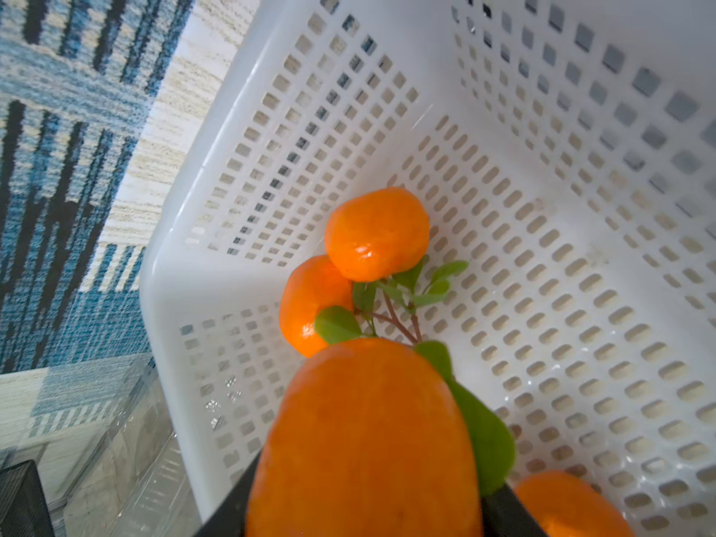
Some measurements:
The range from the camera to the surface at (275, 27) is 0.143 m.
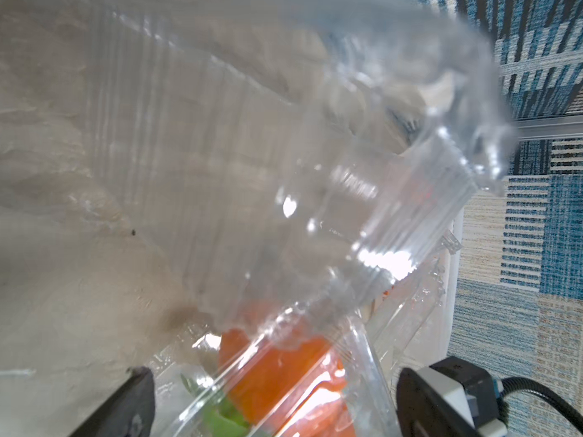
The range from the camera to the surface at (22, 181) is 0.096 m.
